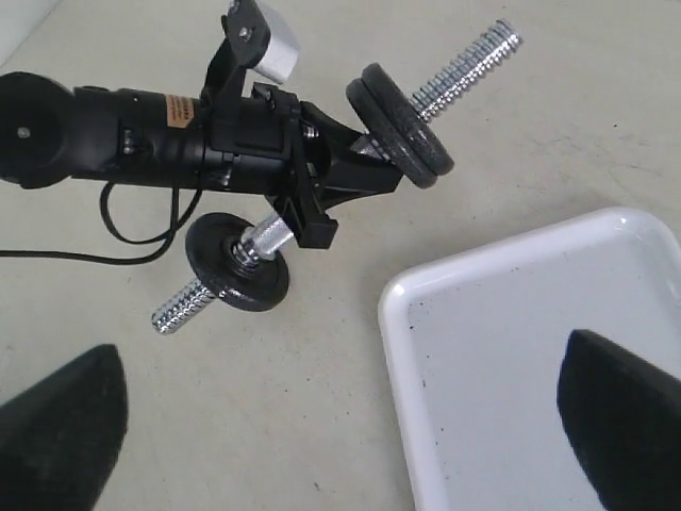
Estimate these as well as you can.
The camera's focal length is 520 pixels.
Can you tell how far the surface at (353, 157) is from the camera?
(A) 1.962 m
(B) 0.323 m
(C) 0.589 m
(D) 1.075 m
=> (B) 0.323 m
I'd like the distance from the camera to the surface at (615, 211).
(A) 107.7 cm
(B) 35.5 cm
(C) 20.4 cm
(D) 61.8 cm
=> (B) 35.5 cm
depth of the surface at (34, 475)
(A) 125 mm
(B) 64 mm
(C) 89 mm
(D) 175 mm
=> (C) 89 mm
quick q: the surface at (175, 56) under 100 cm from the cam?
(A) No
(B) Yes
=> (B) Yes
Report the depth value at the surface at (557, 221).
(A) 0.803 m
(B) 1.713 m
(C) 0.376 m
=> (C) 0.376 m
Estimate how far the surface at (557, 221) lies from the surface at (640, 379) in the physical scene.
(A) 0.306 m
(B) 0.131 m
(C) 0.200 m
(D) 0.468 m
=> (A) 0.306 m
